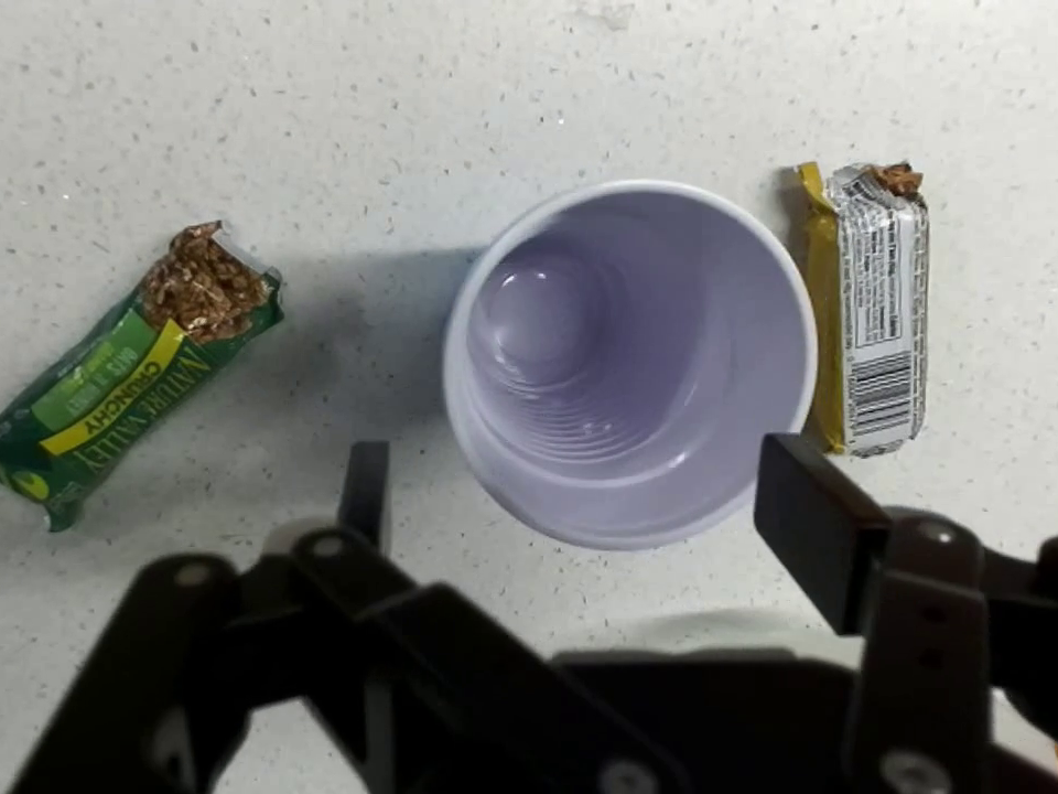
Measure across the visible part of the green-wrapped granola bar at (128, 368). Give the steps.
Real span: about 12.0 cm
Edge pixels: (8, 487), (243, 256)
Span in pixels = sqrt((243 - 8)^2 + (487 - 256)^2) = 330 px
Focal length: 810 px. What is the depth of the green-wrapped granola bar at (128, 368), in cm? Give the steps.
Depth = focal length * real span / span in pixels = 810 * 12.0 / 330 = 29.5 cm
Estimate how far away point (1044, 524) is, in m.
0.383
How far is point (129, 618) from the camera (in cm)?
10.3
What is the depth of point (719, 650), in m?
0.381
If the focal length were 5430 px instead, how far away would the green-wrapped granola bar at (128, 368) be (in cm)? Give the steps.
Depth = focal length * real span / span in pixels = 5430 * 12.0 / 330 = 197.5 cm
